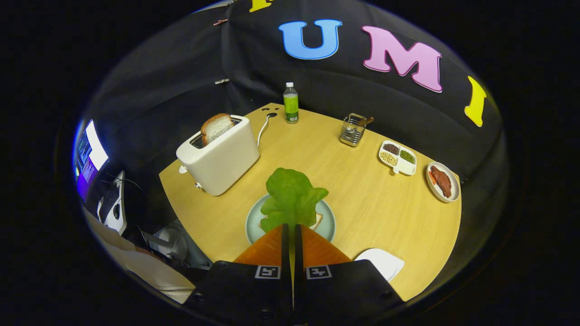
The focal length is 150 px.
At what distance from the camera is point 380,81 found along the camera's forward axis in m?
0.431

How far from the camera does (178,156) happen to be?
277 mm

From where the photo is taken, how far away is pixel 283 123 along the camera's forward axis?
663 millimetres

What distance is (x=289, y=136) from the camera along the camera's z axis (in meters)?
0.589

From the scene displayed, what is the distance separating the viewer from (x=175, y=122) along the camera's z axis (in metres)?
0.667

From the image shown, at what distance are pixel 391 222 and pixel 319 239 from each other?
319 millimetres

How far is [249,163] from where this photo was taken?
17.62 inches

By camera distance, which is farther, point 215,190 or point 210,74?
point 210,74

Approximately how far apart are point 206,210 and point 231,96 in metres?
0.944

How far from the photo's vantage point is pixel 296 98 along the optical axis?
1.830 ft

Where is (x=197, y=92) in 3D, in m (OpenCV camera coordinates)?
(-0.628, -0.575, 0.686)

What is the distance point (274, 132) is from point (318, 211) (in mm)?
424

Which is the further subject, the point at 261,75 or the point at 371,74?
the point at 261,75

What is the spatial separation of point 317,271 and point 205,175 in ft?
1.120

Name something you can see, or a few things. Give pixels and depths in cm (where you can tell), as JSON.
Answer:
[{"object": "pale round plate", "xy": [327, 222], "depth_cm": 31.3}, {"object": "white toaster", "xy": [219, 156], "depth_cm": 33.1}, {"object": "light wooden tabletop", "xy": [362, 199], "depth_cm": 36.9}, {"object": "wire basket", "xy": [352, 130]}, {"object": "divided dish", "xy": [397, 157], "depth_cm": 44.2}, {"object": "green lettuce leaf", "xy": [292, 199]}]

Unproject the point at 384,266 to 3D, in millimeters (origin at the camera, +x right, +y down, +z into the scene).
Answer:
(206, 256, 218)

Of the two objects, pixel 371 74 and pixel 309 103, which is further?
pixel 309 103

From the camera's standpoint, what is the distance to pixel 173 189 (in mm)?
412
